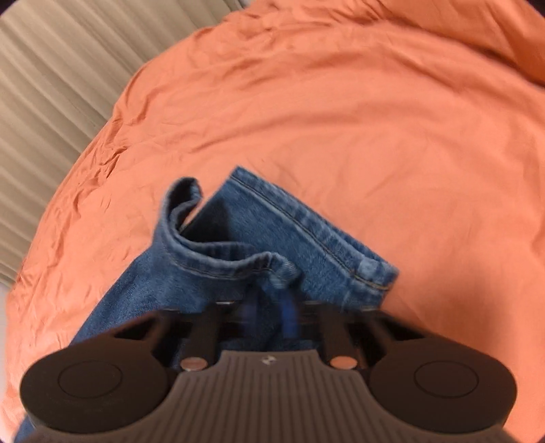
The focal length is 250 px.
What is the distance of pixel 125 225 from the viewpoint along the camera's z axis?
26.5cm

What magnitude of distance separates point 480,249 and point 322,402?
0.108 metres

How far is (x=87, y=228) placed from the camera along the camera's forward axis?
0.336 metres

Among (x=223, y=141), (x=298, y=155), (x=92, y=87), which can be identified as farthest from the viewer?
(x=92, y=87)

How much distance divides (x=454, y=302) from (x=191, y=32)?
1.671 meters

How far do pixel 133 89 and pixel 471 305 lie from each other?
30.78 inches

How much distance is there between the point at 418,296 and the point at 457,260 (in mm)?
27

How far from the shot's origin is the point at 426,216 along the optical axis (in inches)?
4.55

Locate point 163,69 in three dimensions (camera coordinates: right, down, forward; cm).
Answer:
(-25.2, -37.4, 47.3)

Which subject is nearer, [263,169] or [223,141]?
[263,169]

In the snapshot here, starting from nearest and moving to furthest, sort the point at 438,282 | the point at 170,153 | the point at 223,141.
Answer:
the point at 438,282
the point at 223,141
the point at 170,153

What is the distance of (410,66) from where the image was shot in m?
0.166

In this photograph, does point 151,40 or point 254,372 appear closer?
point 254,372

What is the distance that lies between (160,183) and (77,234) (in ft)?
0.788

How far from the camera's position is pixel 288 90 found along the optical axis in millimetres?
232

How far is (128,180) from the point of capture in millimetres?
322

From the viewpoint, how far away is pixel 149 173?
0.968 ft

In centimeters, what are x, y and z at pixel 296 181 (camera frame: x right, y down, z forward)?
(1.8, -3.2, 17.2)

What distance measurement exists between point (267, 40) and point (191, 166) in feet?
0.915

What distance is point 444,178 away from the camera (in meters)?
0.119

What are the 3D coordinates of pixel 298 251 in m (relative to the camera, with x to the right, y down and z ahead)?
(0.014, 0.012, 0.124)

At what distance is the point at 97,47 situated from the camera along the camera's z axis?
84.8cm
